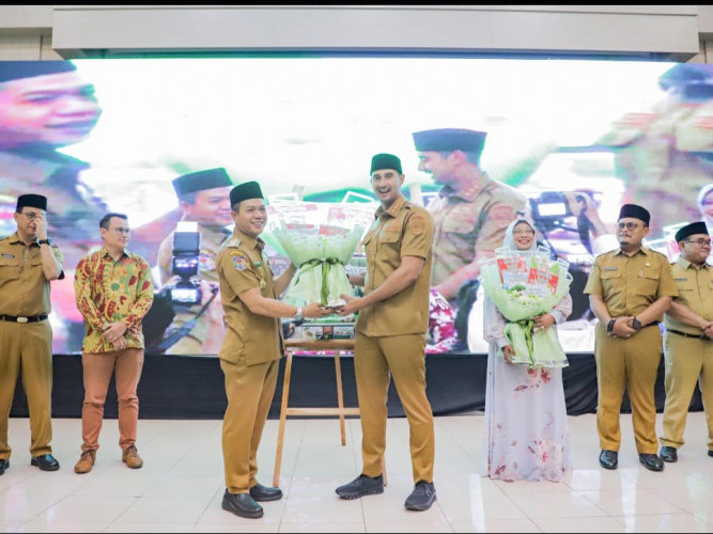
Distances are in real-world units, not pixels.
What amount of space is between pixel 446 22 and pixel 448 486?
173 inches

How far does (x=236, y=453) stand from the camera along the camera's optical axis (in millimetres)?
2520

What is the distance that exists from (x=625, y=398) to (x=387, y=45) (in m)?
4.26

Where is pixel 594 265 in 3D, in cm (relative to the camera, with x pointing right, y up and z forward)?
(162, 1, 362)

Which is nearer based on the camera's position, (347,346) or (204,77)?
(347,346)

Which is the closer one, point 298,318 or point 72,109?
point 298,318

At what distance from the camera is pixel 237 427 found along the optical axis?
2516mm

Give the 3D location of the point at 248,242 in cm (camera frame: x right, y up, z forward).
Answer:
(-54, 12, 268)

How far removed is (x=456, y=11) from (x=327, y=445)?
171 inches

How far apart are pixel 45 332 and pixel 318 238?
200 centimetres

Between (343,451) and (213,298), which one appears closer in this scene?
(343,451)

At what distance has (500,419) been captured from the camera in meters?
3.15

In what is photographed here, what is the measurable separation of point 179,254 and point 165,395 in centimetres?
135

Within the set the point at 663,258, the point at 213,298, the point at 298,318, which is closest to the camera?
the point at 298,318

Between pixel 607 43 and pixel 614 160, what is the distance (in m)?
1.20

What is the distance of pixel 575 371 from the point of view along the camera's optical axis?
5.26 meters

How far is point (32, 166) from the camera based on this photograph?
5301 millimetres

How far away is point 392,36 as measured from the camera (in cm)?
536

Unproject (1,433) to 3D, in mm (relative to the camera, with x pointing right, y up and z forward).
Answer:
(-2183, -1022, 3321)

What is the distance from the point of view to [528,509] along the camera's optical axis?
2.59m

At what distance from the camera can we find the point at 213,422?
197 inches

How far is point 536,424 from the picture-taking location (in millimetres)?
3108

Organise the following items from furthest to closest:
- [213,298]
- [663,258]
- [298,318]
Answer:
1. [213,298]
2. [663,258]
3. [298,318]
